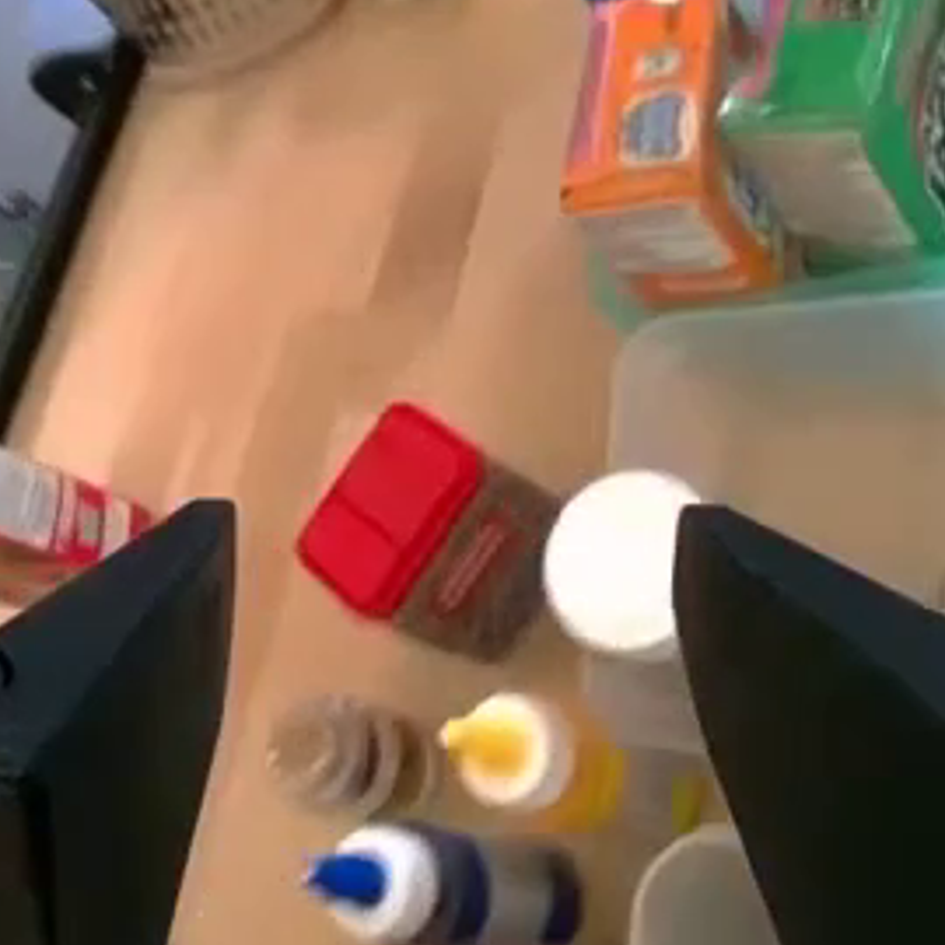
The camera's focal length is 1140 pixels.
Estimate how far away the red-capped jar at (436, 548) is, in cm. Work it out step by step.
Actual size ~ 6.3 cm
Opposite edges: (386, 625), (495, 458)
Size in pixels = sqrt((495 - 386)**2 + (625 - 458)**2) = 199 px
Depth = focal length * actual size / size in pixels = 1140 * 6.3 / 199 = 36.1 cm
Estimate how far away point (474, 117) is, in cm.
53.0
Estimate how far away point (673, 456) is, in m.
0.399
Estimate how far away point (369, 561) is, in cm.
36.0
